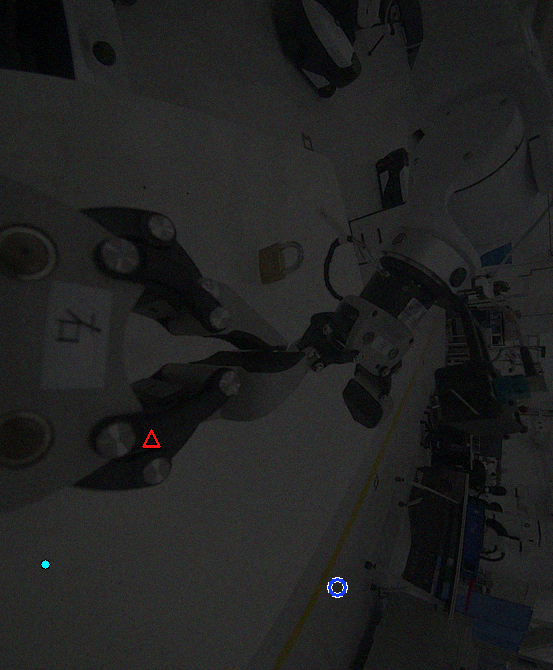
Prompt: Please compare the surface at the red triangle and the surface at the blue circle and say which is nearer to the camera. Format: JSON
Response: {"result": "surface at the red triangle"}

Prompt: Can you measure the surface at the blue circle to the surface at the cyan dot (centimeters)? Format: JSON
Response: {"result_cm": 245.7}

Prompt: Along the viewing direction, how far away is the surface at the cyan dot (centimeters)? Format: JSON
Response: {"result_cm": 13.8}

